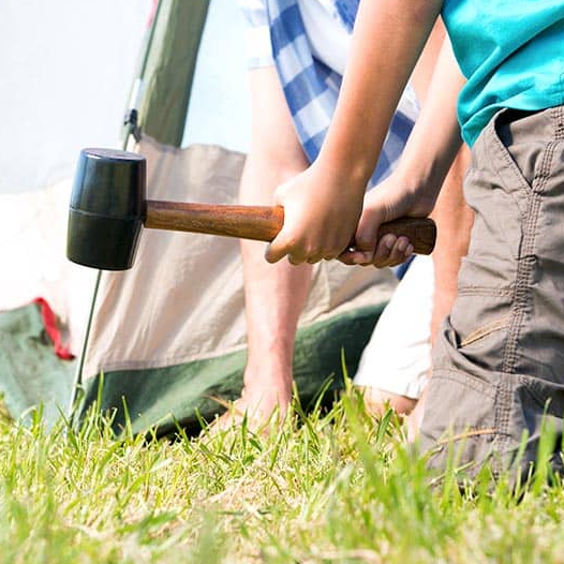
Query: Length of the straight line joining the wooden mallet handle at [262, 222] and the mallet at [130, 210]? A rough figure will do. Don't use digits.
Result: Twelve centimetres.
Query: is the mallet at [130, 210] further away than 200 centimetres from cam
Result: No.
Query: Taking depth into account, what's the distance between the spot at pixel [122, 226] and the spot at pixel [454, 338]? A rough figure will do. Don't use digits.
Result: Thirty-one centimetres.
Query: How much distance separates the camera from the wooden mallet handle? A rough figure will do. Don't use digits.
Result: One hundred sixty-one centimetres.
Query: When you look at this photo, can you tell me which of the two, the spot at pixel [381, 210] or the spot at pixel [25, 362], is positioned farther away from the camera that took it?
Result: The spot at pixel [25, 362].
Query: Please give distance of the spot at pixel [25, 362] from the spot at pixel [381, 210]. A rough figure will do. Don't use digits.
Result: Sixty-eight centimetres.
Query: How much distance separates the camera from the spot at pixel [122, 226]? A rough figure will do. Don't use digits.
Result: One hundred fifty-nine centimetres.
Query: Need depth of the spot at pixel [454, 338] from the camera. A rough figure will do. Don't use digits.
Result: One hundred fifty-five centimetres.
